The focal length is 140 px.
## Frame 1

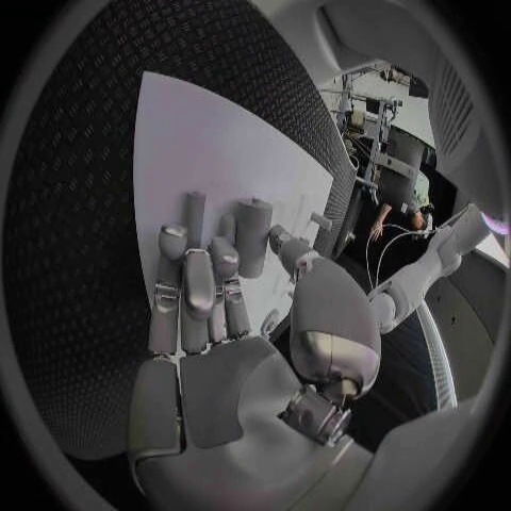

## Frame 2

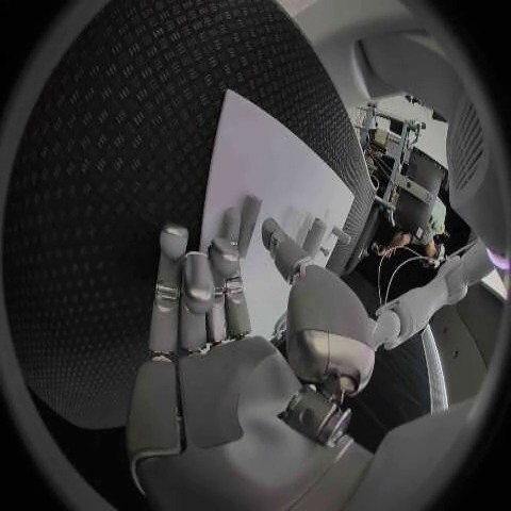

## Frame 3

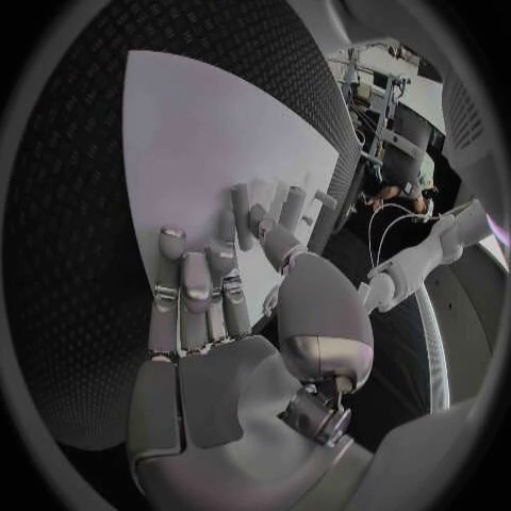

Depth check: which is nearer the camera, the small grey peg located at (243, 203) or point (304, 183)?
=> Closer: the small grey peg located at (243, 203)
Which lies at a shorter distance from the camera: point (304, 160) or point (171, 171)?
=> It's point (171, 171).
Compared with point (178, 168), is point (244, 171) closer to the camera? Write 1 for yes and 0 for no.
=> 0
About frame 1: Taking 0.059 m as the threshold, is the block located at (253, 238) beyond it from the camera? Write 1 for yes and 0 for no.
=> 1
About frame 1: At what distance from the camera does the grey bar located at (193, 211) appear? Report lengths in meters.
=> About 0.095 m.
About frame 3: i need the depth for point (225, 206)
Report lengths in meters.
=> Its depth is about 0.127 m.
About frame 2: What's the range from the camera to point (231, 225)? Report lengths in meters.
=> It's roughly 0.124 m from the lens.
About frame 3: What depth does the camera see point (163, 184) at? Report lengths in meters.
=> Its depth is about 0.079 m.
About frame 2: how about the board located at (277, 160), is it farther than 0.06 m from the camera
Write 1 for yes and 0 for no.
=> 1
